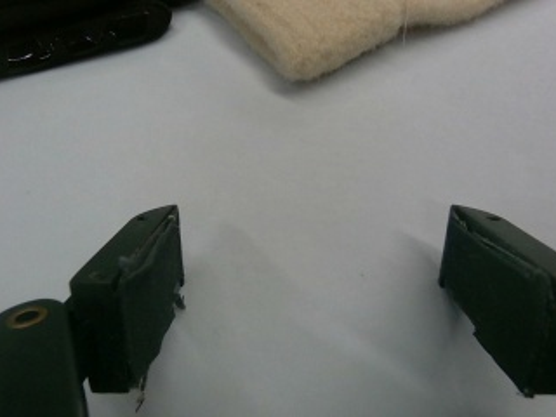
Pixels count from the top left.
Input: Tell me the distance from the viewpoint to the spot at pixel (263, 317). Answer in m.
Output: 0.102 metres
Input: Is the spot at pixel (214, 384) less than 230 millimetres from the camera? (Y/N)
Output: Y
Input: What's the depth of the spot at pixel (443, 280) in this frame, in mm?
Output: 97 millimetres
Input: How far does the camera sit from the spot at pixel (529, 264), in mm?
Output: 64 millimetres
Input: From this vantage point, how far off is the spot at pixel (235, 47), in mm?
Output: 153 millimetres
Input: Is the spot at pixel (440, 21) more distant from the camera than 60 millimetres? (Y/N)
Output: Y
